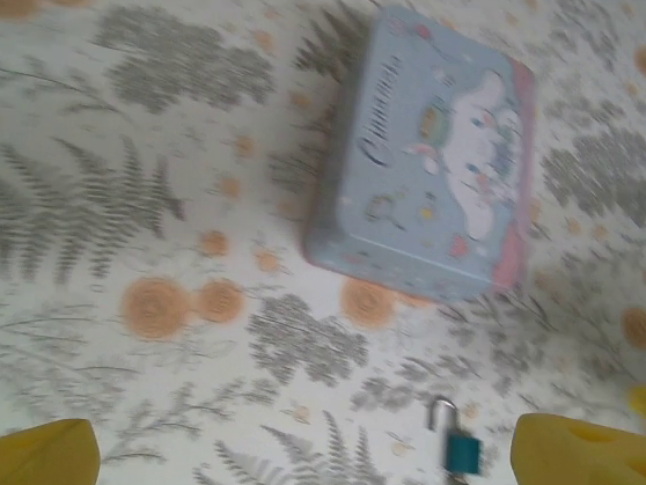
Gripper-to-tin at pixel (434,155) alignment offset, please. (in cm) Just the number. Count left and down as positive.
(-8.2, -1.5)

Please say distance from gripper finger tip until the padlock. (in cm) Just the number.
25.8

Find the distance between the tin and the camera. (in cm) Just the number.
28.0

